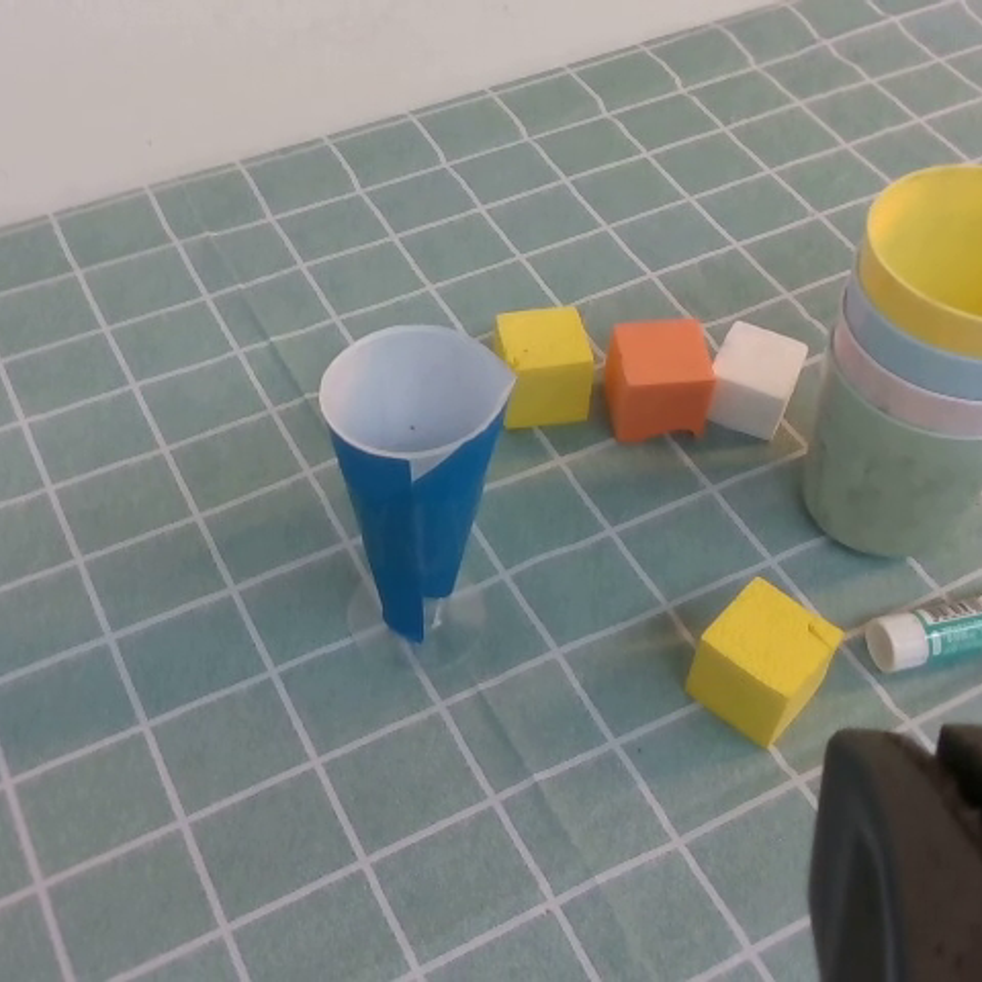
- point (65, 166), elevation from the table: 2.1 centimetres.
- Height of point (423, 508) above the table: 9.5 centimetres.
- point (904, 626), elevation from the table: 1.8 centimetres.
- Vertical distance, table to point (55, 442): 0.0 centimetres.
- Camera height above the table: 38.7 centimetres.
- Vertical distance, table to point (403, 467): 11.8 centimetres.
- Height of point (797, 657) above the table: 3.6 centimetres.
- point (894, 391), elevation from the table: 9.6 centimetres.
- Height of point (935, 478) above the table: 6.4 centimetres.
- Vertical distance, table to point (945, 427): 9.1 centimetres.
